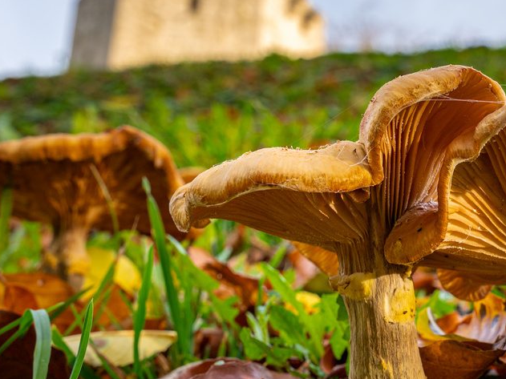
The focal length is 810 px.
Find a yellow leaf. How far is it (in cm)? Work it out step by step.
Location: (120, 345)
Edges: (69, 349), (175, 341)
Size in the image = √((175 - 69)² + (349 - 341)²) = 106 px
Actual size ≈ 3.5 cm
Depth = focal length · actual size / size in the image = 810 · 3.5 / 106 = 26.7 cm
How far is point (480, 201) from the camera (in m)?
0.20
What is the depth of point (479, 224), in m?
0.20
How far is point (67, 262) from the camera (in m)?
0.38
